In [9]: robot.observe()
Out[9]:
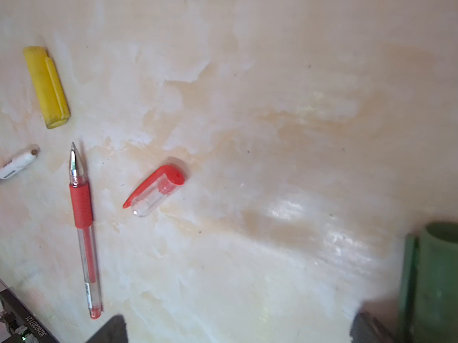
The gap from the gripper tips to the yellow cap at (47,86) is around 16.0 centimeters.
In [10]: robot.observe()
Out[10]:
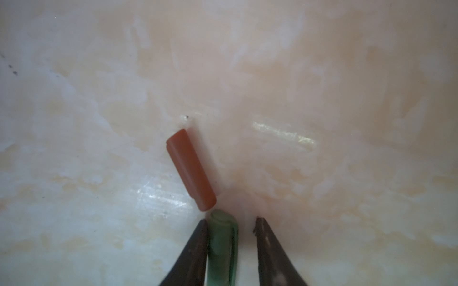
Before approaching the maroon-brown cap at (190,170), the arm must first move 2.2 centimeters left and 3.4 centimeters up.
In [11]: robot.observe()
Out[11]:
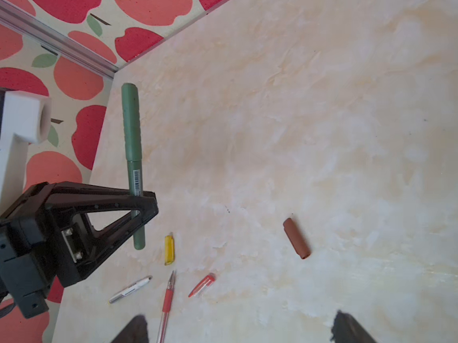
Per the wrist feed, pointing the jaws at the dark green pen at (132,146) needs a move up.
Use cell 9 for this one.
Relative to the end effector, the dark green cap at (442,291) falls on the right.
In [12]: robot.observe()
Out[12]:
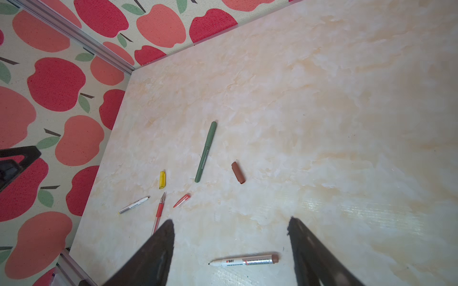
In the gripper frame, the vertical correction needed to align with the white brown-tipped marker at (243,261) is 20.0 centimeters down.
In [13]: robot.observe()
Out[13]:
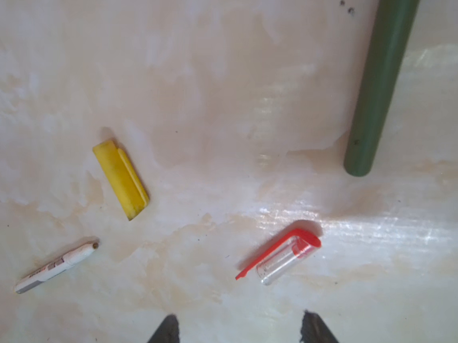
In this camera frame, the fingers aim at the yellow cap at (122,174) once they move up.
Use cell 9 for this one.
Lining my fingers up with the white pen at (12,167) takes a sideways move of 18.5 centimeters left.
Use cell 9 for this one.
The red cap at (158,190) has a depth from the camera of 12.8 centimeters.
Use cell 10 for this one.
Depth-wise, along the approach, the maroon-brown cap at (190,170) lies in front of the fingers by 0.8 centimeters.
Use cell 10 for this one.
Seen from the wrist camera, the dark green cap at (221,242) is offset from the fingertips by 0.5 centimeters left.
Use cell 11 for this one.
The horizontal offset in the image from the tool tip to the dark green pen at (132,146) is 8.2 centimeters left.
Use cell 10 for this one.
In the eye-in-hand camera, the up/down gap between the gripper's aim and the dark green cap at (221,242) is 0.2 centimeters down.
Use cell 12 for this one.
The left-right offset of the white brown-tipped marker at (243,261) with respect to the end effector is 2.2 centimeters right.
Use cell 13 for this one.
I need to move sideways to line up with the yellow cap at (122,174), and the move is 6.4 centimeters left.
